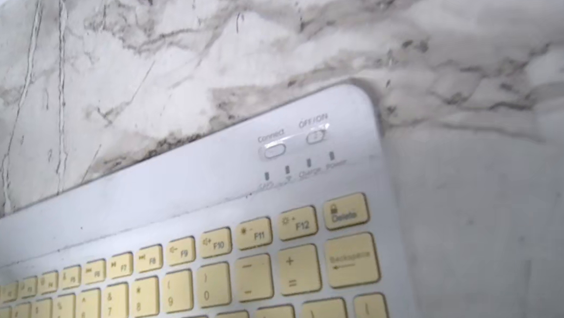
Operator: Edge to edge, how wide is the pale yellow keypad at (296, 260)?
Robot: 1.4 centimeters
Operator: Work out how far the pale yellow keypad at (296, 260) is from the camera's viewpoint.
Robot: 11.8 centimeters
